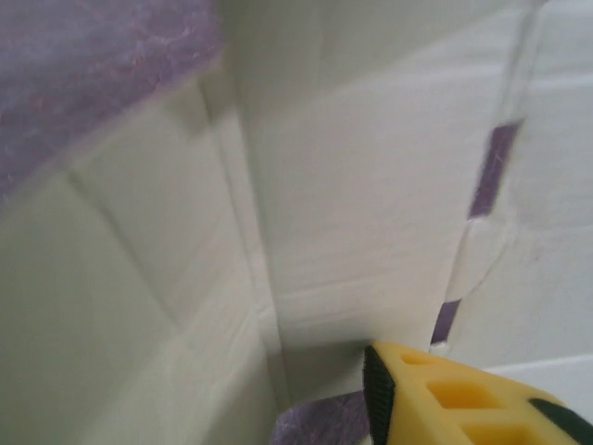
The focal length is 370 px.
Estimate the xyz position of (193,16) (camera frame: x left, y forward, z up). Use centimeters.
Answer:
(7.8, 28.6, 16.4)

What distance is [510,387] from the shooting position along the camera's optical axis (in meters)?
0.067

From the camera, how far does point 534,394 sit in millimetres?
65

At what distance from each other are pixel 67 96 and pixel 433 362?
23.4cm

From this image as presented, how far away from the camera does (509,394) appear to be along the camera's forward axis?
64mm

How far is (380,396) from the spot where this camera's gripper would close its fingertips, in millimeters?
26

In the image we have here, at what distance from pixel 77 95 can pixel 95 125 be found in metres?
0.025

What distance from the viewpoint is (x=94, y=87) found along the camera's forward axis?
0.221m

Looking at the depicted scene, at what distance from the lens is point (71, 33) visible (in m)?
0.236

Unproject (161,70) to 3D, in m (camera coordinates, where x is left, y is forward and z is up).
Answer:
(0.089, 0.246, 0.104)

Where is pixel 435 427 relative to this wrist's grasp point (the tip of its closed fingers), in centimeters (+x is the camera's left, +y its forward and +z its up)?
(-2.1, -3.8, 0.4)

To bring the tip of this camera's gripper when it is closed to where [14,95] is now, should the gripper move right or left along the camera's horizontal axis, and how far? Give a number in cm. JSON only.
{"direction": "left", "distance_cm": 15.5}

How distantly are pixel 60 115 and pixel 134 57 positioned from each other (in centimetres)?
7.0

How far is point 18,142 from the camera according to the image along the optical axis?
188 mm

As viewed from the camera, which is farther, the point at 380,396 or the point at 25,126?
the point at 25,126

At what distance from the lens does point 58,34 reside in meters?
0.232

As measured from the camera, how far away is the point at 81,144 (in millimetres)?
199

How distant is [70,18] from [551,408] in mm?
314

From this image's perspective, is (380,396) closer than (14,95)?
Yes

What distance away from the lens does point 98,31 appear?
0.245 metres

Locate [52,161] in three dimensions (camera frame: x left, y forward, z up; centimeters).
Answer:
(12.5, 18.9, 3.2)

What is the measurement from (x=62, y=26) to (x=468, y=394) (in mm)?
297

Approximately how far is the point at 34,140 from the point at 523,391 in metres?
0.231

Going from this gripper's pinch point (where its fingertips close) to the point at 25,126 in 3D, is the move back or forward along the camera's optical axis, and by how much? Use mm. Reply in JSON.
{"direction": "forward", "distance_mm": 100}

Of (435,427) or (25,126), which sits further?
(25,126)
